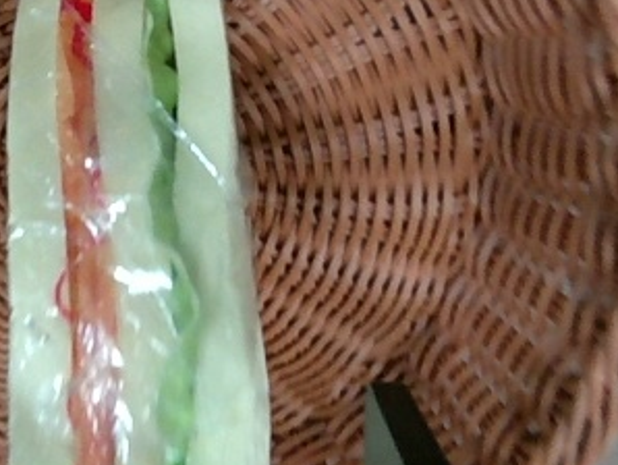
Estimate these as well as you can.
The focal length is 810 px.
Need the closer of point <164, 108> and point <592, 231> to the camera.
Point <164, 108>
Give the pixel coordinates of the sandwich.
<131, 318>
